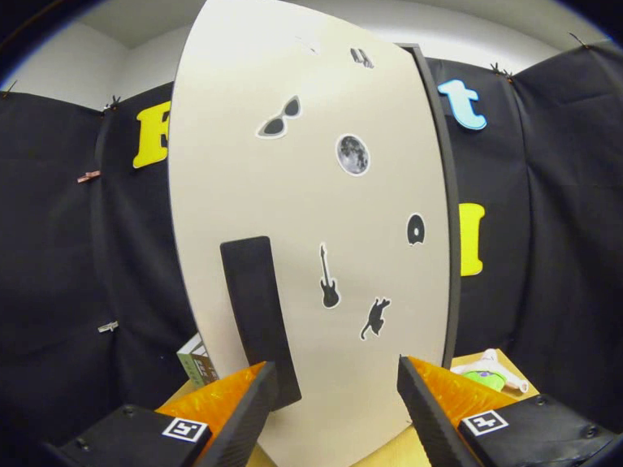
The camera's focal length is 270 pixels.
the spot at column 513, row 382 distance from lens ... 0.48 metres
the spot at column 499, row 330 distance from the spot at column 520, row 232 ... 0.60 metres
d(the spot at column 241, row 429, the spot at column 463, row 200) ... 1.16 metres
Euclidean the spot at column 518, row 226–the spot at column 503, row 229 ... 0.10 metres
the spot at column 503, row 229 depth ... 0.99 metres
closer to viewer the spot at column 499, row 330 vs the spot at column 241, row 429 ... the spot at column 241, row 429
